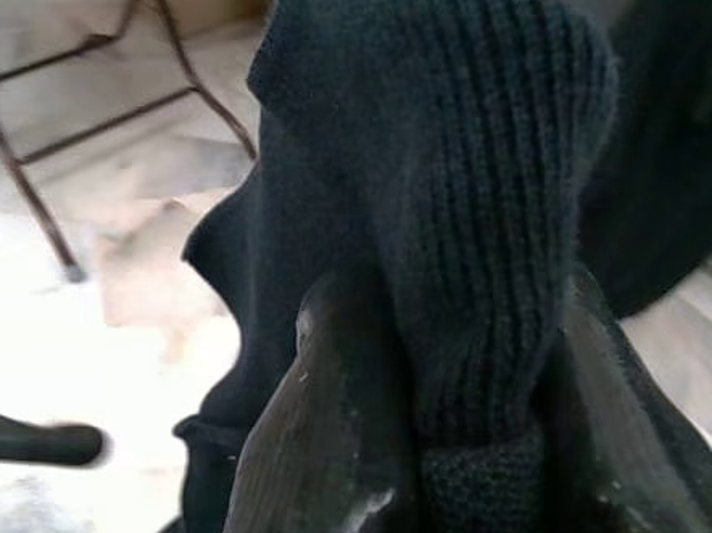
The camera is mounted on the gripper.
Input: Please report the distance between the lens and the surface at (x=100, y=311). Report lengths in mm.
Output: Approximately 1077 mm.
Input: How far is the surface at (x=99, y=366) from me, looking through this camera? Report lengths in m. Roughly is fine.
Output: The depth is 1.01 m.
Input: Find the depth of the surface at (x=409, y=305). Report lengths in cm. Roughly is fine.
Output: 6 cm, roughly.
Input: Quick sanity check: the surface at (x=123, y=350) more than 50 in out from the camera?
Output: No
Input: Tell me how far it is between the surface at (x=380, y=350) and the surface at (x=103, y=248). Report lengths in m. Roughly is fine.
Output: approx 1.19 m
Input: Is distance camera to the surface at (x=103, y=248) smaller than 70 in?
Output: Yes
